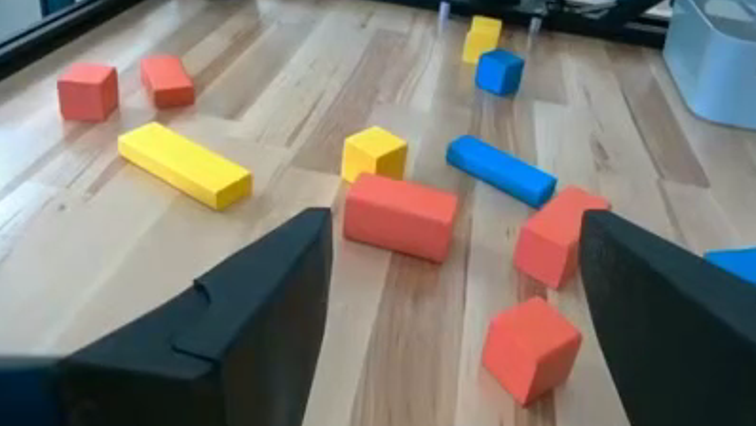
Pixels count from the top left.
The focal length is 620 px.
> If the arm drove the camera straight at either of the red-orange block at column 530, row 347 or the blue block at column 472, row 156 at the same speed, which would leave less time to stop before impact?
The red-orange block.
> If a second camera were placed far out along the first camera's view direction, facing back at it, which object would it see as closer, the red-orange block at column 530, row 347 or the blue block at column 472, row 156?
The blue block.
